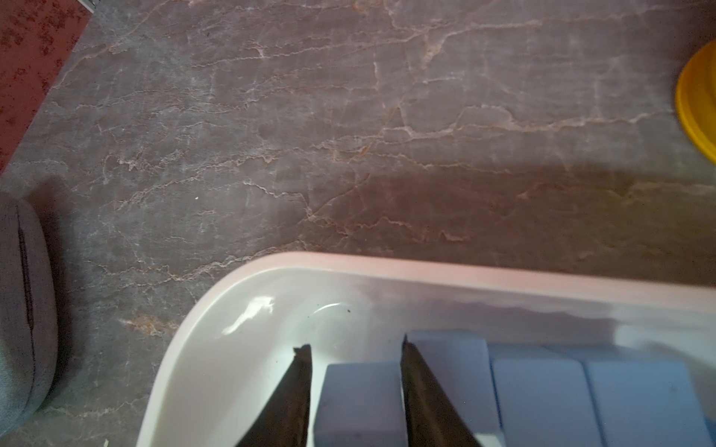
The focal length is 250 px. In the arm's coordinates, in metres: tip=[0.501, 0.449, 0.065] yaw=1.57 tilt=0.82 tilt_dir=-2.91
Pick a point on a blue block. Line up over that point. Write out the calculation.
Blue block: at (359, 399)
Where the gripper would land: (354, 362)
Gap right in the image ≈ 0.005 m
Gap up in the image ≈ -0.007 m
Image right, in the arm's axes = (cos(yaw), sin(yaw)) = (cos(1.57), sin(1.57)) = (0.001, 1.000)
Image up, in the arm's axes = (-sin(yaw), cos(yaw)) = (-1.000, 0.001)
Move = gap right · image right + gap up · image up = 0.005 · (0.001, 1.000) + (-0.007) · (-1.000, 0.001) = (0.007, 0.005) m
Goal = tip + move = (0.501, 0.449) + (0.007, 0.005) = (0.508, 0.454) m
Distance to move = √(0.007² + 0.005²) = 0.009 m
Lined up before the move (within 0.02 m)? 0.009 < 0.02, so yes
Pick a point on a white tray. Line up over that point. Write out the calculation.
White tray: at (349, 267)
Where the gripper would land: (354, 362)
Gap right in the image ≈ 0.004 m
Gap up in the image ≈ 0.030 m
Image right, in the arm's axes = (cos(yaw), sin(yaw)) = (cos(1.57), sin(1.57)) = (0.001, 1.000)
Image up, in the arm's axes = (-sin(yaw), cos(yaw)) = (-1.000, 0.001)
Move = gap right · image right + gap up · image up = 0.004 · (0.001, 1.000) + 0.030 · (-1.000, 0.001) = (-0.030, 0.004) m
Goal = tip + move = (0.501, 0.449) + (-0.030, 0.004) = (0.471, 0.453) m
Distance to move = √((-0.030)² + 0.004²) = 0.030 m
Lined up before the move (within 0.02 m)? 0.030 ≥ 0.02, so no
